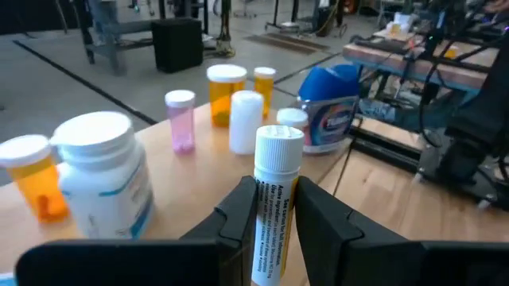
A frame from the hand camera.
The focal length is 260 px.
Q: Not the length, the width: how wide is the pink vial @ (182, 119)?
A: 1 in
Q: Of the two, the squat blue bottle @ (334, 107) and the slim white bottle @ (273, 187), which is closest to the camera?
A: the slim white bottle
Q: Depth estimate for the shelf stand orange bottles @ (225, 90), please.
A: 12 in
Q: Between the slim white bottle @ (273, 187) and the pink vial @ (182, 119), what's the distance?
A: 7 in
